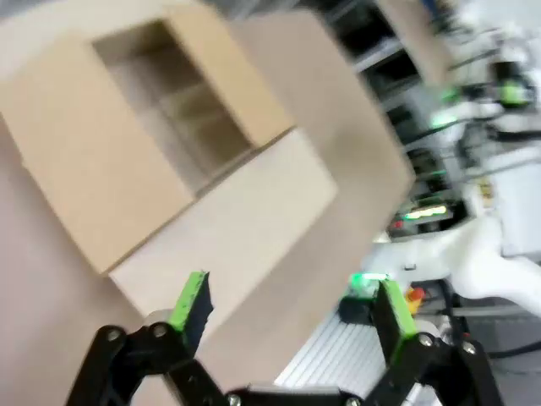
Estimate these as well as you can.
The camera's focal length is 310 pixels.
Need to know if the spot at (425, 17) is further from the camera than the spot at (145, 218). (yes/no)
Yes
Which of the spot at (465, 183) or the spot at (185, 88) is the shorter distance from the camera?
The spot at (185, 88)
Find the real distance, not the image one, between the spot at (185, 88) and the spot at (465, 183).
Around 1.641 meters
Estimate how far from the lens the spot at (69, 96) is.
Around 0.281 meters
Report the depth value at the spot at (37, 279).
Around 0.305 meters
Give me the depth of the spot at (206, 183).
Around 0.472 meters
